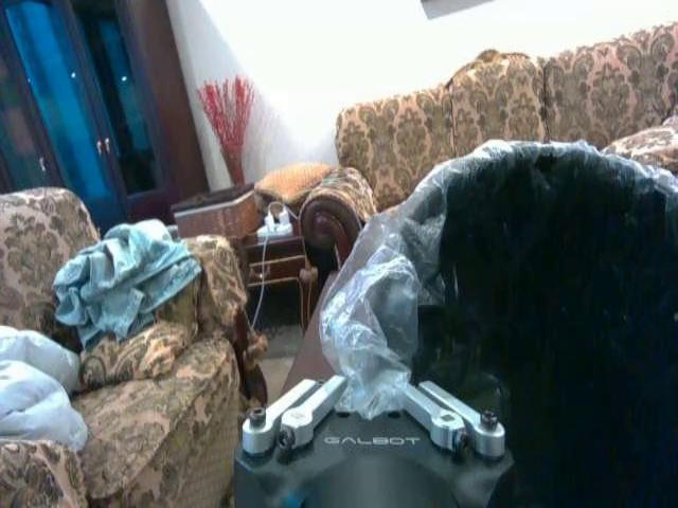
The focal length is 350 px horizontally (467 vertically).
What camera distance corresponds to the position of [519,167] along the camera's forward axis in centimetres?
19.7

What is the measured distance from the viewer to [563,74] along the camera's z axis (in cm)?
190.4

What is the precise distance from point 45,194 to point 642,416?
1766 mm

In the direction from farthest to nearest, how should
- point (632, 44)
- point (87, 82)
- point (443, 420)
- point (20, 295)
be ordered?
point (87, 82), point (632, 44), point (20, 295), point (443, 420)

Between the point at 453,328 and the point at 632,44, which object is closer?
the point at 453,328

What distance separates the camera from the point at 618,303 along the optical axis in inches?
7.65

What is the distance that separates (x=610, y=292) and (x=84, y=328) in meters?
1.407

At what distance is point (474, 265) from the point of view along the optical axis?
0.676ft

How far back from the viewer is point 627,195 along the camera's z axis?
185 millimetres

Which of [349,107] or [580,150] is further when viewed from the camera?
[349,107]

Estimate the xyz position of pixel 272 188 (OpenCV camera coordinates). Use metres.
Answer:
(-0.438, -0.315, 2.120)

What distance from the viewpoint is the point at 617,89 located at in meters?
1.829

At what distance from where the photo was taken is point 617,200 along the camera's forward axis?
188 mm

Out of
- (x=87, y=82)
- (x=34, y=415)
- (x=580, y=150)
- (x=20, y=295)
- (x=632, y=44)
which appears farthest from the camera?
(x=87, y=82)

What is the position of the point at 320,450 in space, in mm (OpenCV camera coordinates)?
(-8, 50, 119)

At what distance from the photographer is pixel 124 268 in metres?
1.142

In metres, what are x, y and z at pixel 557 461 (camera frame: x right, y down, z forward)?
(0.136, 0.098, 0.216)

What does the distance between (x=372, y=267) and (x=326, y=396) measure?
0.159 feet

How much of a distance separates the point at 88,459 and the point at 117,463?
0.077 metres

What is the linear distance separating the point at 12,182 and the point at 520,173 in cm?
350.2

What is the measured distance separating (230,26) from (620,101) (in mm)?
2427

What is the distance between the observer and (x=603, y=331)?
19.9 cm

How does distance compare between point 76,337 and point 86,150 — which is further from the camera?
point 86,150
